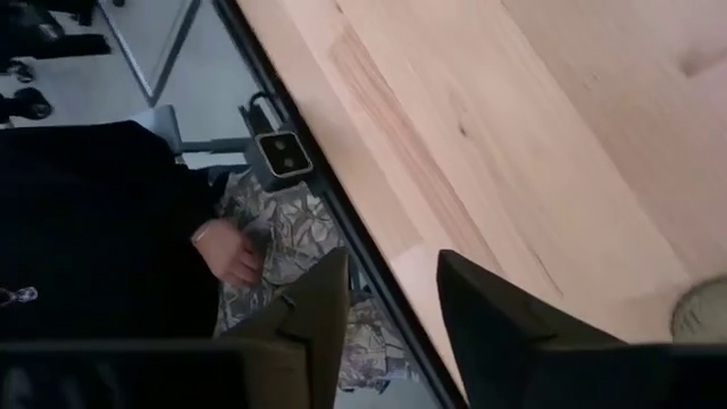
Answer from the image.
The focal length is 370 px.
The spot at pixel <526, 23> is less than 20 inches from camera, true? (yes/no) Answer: yes
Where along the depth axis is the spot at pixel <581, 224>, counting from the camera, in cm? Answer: 22.5 centimetres
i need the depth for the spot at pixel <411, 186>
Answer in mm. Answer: 293 millimetres
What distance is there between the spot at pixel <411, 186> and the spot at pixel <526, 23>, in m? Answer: 0.133 metres
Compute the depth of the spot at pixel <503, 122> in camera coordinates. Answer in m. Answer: 0.239 metres
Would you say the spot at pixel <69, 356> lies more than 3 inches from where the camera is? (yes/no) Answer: no
